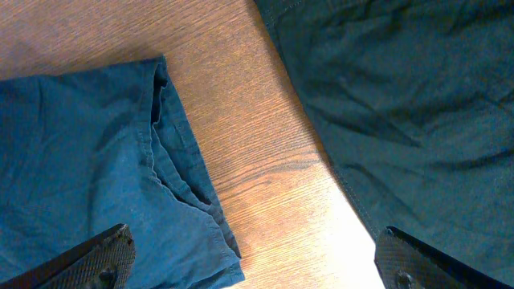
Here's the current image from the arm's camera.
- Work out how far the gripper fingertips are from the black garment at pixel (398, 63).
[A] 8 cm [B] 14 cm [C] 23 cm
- C
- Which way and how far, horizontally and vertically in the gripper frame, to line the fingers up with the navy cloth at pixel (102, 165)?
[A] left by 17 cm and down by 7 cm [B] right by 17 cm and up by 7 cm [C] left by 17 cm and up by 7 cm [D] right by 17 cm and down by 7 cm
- A
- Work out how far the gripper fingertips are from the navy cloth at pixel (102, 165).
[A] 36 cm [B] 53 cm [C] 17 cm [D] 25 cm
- D
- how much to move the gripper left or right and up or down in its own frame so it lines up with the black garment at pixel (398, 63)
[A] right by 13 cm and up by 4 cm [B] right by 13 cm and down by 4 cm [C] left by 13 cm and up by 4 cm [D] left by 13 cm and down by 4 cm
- A
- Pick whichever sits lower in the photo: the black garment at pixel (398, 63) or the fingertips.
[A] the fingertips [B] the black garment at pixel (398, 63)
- A
